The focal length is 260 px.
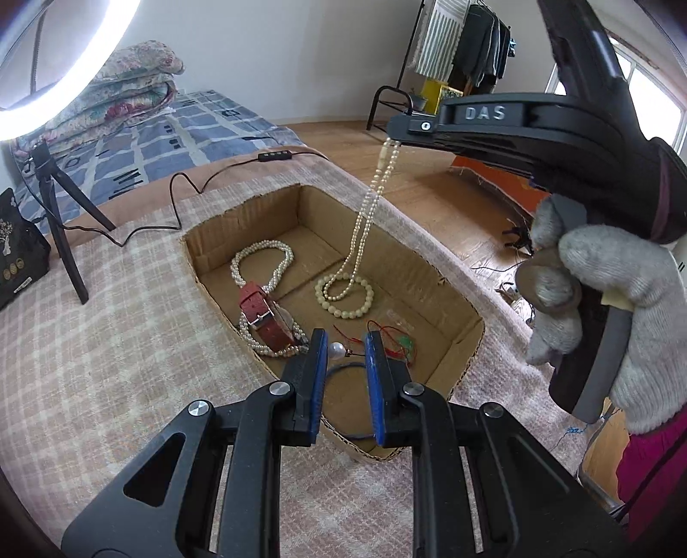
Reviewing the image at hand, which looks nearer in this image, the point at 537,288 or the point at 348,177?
the point at 537,288

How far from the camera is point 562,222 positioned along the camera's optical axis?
8.8 cm

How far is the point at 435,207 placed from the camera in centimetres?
113.7

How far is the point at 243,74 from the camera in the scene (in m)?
1.13

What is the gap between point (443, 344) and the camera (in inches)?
10.00

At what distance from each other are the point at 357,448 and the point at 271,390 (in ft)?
0.29

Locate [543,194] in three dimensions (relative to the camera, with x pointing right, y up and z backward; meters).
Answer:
(1.067, 0.408, -1.074)

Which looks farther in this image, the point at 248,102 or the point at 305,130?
the point at 305,130

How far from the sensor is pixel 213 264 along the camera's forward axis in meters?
0.26

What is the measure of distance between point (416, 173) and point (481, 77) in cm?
115.8

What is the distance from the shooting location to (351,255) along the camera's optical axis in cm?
29.6

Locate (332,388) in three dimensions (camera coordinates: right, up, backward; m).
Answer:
(-0.010, -0.100, -0.207)

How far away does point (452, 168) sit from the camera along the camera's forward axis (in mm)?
1459

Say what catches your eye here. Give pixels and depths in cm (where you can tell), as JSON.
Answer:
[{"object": "cable", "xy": [171, 192]}, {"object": "red-strap watch", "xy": [264, 317], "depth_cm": 18.5}, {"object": "open cardboard box", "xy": [433, 266]}, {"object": "tripod", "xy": [55, 210]}, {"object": "pearl earring", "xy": [335, 350]}, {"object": "pale bead bracelet", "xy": [344, 295]}]

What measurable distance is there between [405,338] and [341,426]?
10.5cm

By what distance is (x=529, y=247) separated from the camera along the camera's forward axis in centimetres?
103.1

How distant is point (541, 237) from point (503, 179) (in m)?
1.49

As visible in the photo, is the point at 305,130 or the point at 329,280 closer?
the point at 329,280
